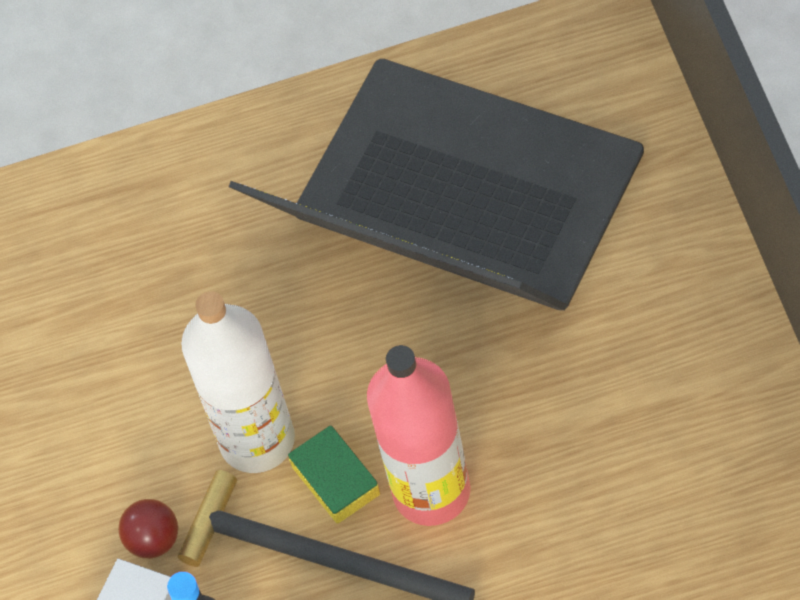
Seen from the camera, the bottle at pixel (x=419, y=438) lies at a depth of 2.82 m.
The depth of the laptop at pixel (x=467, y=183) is 3.20 m.
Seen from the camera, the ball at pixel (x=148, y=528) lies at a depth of 2.97 m.
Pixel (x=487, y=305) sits 3.13 m from the camera.
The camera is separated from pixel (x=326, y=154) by 3.25 m.
